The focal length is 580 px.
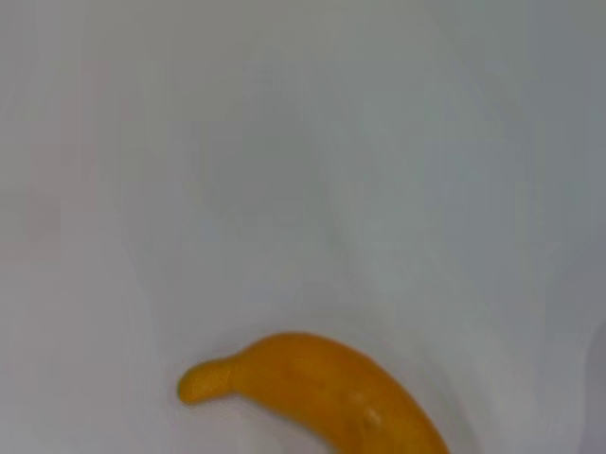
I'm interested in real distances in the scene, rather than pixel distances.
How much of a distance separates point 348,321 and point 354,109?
0.113 m

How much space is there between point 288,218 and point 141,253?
0.074 m

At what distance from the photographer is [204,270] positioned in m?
0.280

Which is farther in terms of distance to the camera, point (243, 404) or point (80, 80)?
point (80, 80)

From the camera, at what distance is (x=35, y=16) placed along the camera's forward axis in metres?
0.312

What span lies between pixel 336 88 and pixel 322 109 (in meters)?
0.015

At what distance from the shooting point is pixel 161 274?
0.915 ft

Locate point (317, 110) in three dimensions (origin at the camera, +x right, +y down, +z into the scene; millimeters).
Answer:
(11, -63, 305)

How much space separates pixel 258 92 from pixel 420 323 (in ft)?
0.476

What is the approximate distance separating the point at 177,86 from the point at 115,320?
0.408 ft

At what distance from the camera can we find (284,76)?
0.307m

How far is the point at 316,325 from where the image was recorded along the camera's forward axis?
27.3cm

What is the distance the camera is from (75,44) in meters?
0.309

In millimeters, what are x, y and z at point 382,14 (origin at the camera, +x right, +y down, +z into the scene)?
(47, -120, 323)

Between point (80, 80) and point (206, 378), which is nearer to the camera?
point (206, 378)

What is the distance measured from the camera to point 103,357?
0.880 ft

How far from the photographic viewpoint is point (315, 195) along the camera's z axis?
11.50 inches

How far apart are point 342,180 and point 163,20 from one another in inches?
5.10

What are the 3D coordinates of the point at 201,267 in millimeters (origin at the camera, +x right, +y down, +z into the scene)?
(-46, 18, 280)

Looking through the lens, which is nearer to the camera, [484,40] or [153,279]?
[153,279]

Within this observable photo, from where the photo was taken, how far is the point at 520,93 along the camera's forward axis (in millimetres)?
322
